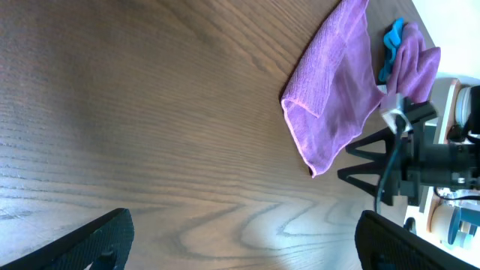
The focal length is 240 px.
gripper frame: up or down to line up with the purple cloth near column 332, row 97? down
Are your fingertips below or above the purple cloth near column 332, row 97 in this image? below
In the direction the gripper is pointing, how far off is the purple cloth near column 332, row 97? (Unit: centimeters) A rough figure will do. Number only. 35
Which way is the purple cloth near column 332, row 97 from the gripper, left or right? right
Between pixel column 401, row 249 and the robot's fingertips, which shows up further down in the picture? pixel column 401, row 249
